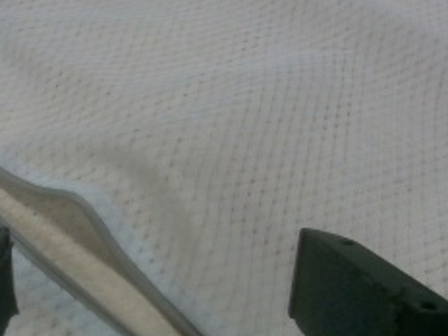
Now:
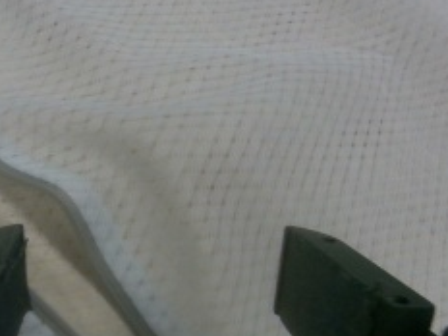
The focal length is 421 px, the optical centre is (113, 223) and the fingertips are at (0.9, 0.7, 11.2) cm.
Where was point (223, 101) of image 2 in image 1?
[200, 108]
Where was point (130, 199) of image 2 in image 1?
[134, 195]
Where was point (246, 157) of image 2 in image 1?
[224, 149]
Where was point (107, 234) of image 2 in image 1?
[119, 225]
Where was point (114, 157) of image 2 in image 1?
[118, 165]
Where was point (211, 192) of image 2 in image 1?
[197, 179]
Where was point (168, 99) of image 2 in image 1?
[157, 115]
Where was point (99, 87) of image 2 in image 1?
[100, 115]
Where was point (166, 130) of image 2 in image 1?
[156, 139]
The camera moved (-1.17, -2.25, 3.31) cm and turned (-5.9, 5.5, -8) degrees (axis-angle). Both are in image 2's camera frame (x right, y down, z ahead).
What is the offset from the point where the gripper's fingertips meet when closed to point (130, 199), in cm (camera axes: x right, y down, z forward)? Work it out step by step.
In image 1: (134, 195)
Lens distortion: small
With the camera's turn undone = (134, 195) rotated by (5.9, -5.5, 8) degrees = (100, 152)
Parallax in y = 152 - 199 = -47 px
Pixels from centre = 152 - 223 = -71 px
Depth = (focal length * move down - pixels from centre * move ahead) / parallax = (421 * (-2.25) - (-71) * 3.31) / (-47) = (-947.25 - (-235.01)) / (-47) = -712.24 / (-47) = 15.2 cm
Right of the camera = (x - centre x) * depth / focal length = (130 - 113) * 15.2 / 421 = 0.6 cm
Down from the camera = (y - centre y) * depth / focal length = (199 - 223) * 15.2 / 421 = -0.9 cm
Offset = (right, down, depth) - fingertips = (0.6, -0.9, 15.2) - (0.9, 0.7, 11.2) = (-0.3, -1.6, 4.0) cm
Between the fingers? no
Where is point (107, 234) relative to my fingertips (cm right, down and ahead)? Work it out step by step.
In image 1: (119, 225)
Lens distortion: small
With the camera's turn undone = (119, 225) rotated by (5.9, -5.5, 8) degrees = (81, 180)
Parallax in y = 180 - 234 = -54 px
Pixels from centre = 180 - 223 = -43 px
Depth = (focal length * move down - pixels from centre * move ahead) / parallax = (421 * (-2.25) - (-43) * 3.31) / (-54) = (-947.25 - (-142.33)) / (-54) = -804.92 / (-54) = 14.9 cm
Right of the camera = (x - centre x) * depth / focal length = (107 - 113) * 14.9 / 421 = -0.2 cm
Down from the camera = (y - centre y) * depth / focal length = (234 - 223) * 14.9 / 421 = 0.4 cm
Offset = (right, down, depth) - fingertips = (-0.2, 0.4, 14.9) - (0.9, 0.7, 11.2) = (-1.1, -0.3, 3.7) cm
Between the fingers? no
